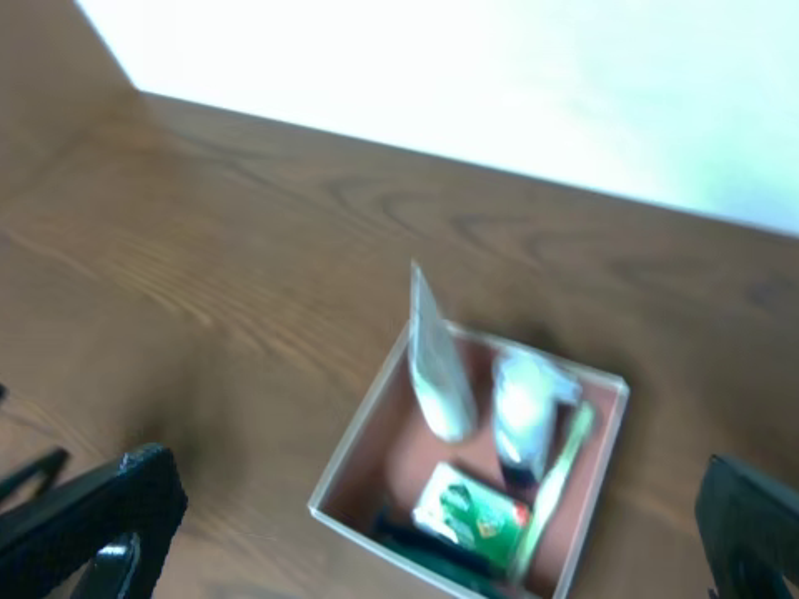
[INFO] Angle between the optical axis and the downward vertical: 37 degrees
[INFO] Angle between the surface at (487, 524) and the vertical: 88 degrees
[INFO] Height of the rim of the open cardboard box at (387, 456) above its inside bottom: 9.0 cm
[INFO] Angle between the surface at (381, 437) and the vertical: 1 degree
